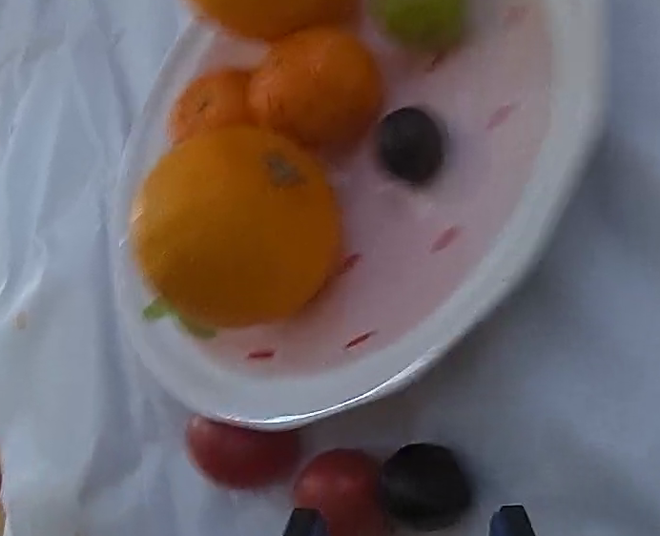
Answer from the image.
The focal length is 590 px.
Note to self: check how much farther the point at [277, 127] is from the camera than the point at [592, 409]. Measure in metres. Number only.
0.060
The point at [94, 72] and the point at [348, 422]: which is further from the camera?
point at [94, 72]
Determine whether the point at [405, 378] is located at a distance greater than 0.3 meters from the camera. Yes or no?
No.
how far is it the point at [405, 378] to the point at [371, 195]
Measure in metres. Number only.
0.074
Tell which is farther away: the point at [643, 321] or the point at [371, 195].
point at [371, 195]
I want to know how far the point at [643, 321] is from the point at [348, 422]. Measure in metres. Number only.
0.089
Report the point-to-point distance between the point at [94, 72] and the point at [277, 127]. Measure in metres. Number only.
0.191
